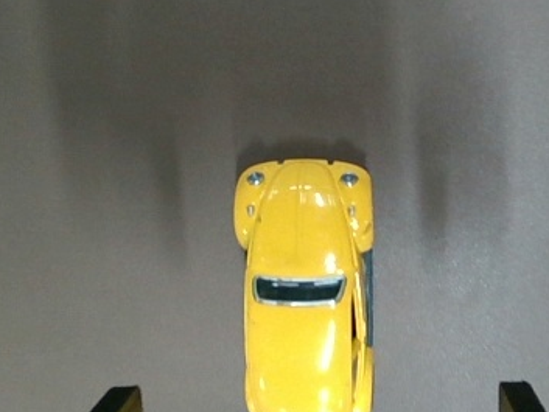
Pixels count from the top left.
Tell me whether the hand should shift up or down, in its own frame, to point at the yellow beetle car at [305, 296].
up
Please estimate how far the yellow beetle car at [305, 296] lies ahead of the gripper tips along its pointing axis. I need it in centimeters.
1.7 centimeters
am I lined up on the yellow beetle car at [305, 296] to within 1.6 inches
yes
